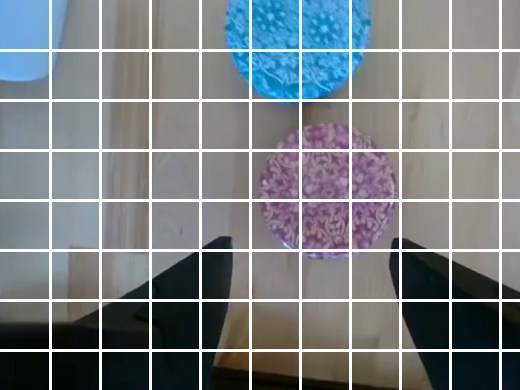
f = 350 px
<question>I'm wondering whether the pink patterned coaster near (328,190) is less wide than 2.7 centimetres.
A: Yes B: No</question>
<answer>B</answer>
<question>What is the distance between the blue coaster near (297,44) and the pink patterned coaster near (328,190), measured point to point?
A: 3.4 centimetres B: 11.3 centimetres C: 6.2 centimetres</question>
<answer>C</answer>
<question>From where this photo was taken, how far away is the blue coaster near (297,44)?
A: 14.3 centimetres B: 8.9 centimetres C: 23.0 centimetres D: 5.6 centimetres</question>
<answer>A</answer>
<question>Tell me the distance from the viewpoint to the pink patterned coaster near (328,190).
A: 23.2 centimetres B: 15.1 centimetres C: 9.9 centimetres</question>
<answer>B</answer>
